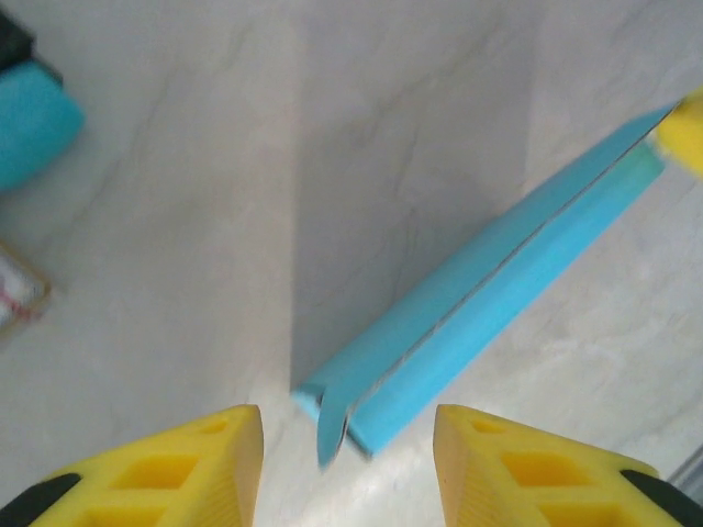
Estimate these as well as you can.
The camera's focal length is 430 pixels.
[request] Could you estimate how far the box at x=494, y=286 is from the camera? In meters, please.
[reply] 0.176 meters
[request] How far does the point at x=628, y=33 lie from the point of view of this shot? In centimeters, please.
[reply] 40.5 centimeters
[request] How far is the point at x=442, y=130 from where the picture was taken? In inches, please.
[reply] 13.0 inches
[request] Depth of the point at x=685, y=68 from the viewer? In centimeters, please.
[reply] 41.8 centimeters
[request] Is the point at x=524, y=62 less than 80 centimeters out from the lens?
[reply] yes
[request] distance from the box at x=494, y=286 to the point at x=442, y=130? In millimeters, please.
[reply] 192 millimeters
